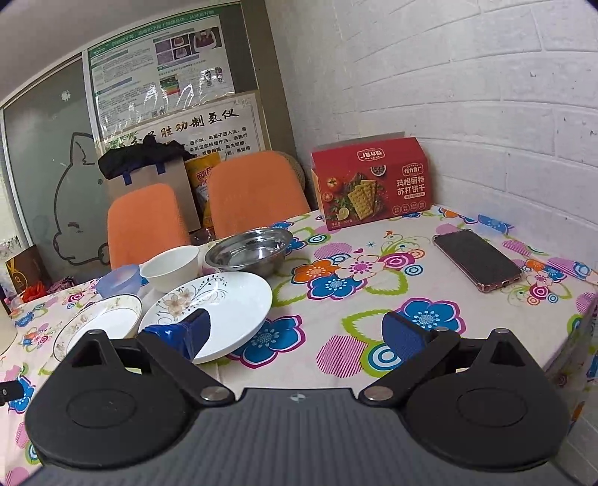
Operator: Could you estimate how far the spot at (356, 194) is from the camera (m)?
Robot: Depth: 0.523 meters.
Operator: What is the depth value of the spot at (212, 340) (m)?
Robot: Close to 0.308 meters.
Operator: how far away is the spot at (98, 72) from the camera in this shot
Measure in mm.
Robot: I'd say 1025 millimeters.
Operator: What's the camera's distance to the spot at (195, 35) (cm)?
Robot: 112.2 centimeters from the camera.
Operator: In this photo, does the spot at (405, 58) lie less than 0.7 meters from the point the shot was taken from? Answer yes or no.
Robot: yes
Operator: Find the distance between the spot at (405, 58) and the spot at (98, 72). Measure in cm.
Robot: About 155.9 centimeters, straight-line.
